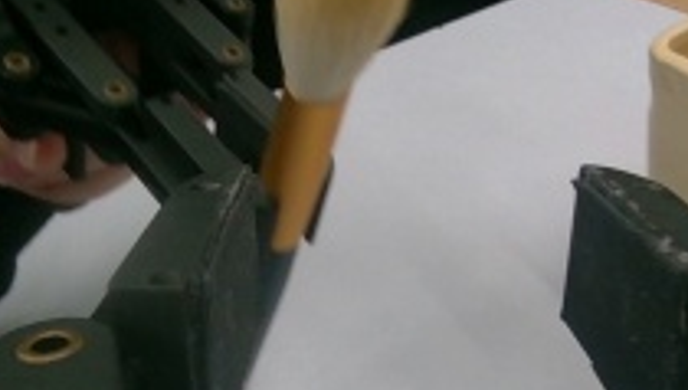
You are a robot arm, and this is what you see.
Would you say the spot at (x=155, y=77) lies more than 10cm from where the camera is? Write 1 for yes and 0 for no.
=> 1
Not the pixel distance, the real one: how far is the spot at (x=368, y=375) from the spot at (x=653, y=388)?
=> 21.9cm
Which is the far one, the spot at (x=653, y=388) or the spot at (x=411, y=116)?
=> the spot at (x=411, y=116)
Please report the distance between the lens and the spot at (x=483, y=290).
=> 31.5cm
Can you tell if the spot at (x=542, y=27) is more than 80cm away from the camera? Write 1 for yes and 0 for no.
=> 0
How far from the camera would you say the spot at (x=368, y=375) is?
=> 29.0cm
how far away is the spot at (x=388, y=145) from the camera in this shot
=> 43.3cm
